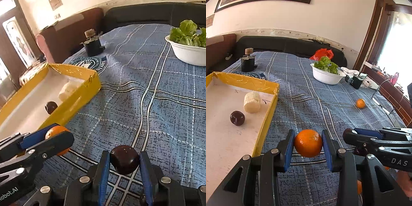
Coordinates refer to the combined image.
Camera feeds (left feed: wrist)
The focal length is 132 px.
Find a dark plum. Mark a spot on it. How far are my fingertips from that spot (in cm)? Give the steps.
Where the fingertips would meet: at (124, 156), depth ≈ 12.9 cm
Dark plum: at (124, 159), depth ≈ 11.0 cm
Forward = object depth − fingertip depth = 11.0 − 12.9 = -1.9 cm
Right of the fingertips ≈ 0.0 cm
Down from the fingertips ≈ -0.3 cm
Total distance = √(forward² + right² + down²) = √((-1.9)² + 0.0² + (-0.3)²) = 1.9 cm
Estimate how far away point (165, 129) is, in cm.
16.4
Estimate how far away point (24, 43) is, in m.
2.02
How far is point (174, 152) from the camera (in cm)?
14.6
